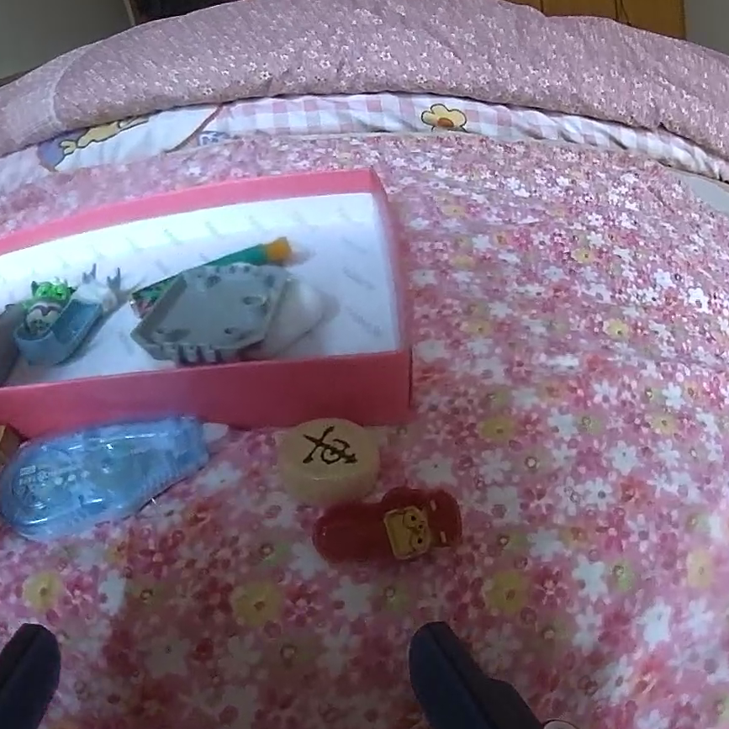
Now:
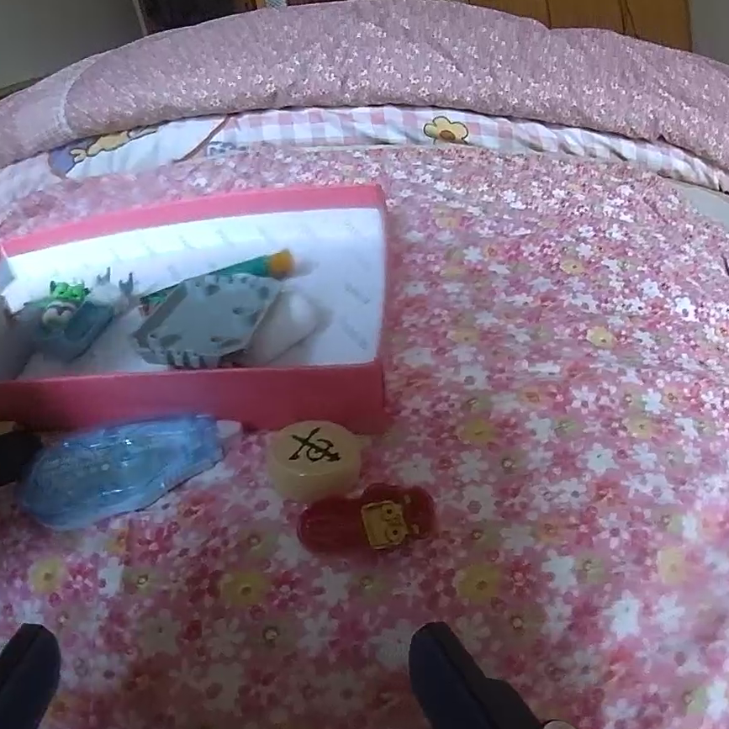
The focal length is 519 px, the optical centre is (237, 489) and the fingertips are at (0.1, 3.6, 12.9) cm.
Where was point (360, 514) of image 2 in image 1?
[382, 521]
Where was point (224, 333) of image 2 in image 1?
[236, 324]
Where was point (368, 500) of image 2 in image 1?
[390, 506]
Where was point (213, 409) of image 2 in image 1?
[206, 410]
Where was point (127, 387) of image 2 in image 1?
[122, 388]
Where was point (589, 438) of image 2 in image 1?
[612, 435]
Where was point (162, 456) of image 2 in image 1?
[145, 462]
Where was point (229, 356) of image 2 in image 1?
[246, 348]
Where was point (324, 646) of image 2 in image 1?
[346, 664]
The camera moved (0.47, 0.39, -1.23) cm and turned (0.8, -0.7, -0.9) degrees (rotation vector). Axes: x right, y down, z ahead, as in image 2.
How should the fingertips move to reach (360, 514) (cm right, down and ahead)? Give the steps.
In image 1: (382, 521)
Lens distortion: small
With the camera's turn undone = (382, 521) rotated by (-0.8, 0.7, 0.9) degrees = (388, 531)
Disparity in x = 388 − 360 = 28 px
Pixels from centre = 388 − 237 = 151 px
Depth = (focal length × move right − pixels from centre × move ahead) / disparity = (519 × 0.47 − 151 × (-1.23)) / 28 = (243.93 − (-185.73)) / 28 = 429.66 / 28 = 15.3 cm
Right of the camera = (x − centre x) × depth / focal length = (360 − 237) × 15.3 / 519 = 3.6 cm
Down from the camera = (y − centre y) × depth / focal length = (514 − 489) × 15.3 / 519 = 0.7 cm
From the fingertips = (right, down, depth) − fingertips = (3.6, 0.7, 15.3) − (0.1, 3.6, 12.9) = (3.5, -2.9, 2.4) cm
Between the fingers? no
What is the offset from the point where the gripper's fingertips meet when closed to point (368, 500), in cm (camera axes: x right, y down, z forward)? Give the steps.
In image 1: (390, 506)
Lens distortion: small
With the camera's turn undone = (390, 506) rotated by (-0.8, 0.7, 0.9) degrees = (397, 516)
Disparity in x = 397 − 368 = 29 px
Pixels from centre = 397 − 237 = 160 px
Depth = (focal length × move right − pixels from centre × move ahead) / disparity = (519 × 0.47 − 160 × (-1.23)) / 29 = (243.93 − (-196.8)) / 29 = 440.73 / 29 = 15.2 cm
Right of the camera = (x − centre x) × depth / focal length = (368 − 237) × 15.2 / 519 = 3.8 cm
Down from the camera = (y − centre y) × depth / focal length = (500 − 489) × 15.2 / 519 = 0.3 cm
From the fingertips = (right, down, depth) − fingertips = (3.8, 0.3, 15.2) − (0.1, 3.6, 12.9) = (3.7, -3.3, 2.3) cm
Between the fingers? no
